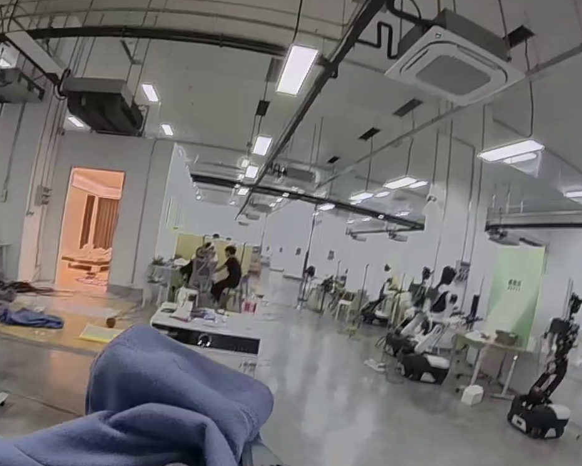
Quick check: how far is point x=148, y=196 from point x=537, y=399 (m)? 6.88
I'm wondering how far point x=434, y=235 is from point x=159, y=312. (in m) 6.34
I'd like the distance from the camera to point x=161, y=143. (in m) 6.61
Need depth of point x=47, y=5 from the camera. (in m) 4.67
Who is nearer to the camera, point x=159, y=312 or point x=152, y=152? point x=159, y=312
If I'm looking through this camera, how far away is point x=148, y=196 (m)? 6.45
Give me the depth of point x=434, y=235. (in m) 7.03
